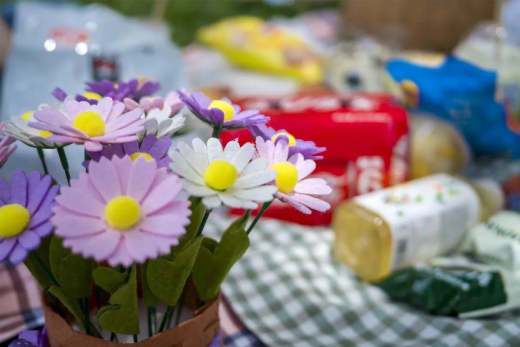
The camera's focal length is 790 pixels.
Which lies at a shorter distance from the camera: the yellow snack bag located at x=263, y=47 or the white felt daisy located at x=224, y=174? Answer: Closer: the white felt daisy
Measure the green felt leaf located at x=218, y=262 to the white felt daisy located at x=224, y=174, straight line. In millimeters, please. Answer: Straight line: 71 millimeters.
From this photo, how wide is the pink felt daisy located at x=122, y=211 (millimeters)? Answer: Approximately 70 millimeters.
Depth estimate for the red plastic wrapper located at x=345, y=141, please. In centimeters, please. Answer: Its depth is about 78.9 centimeters.
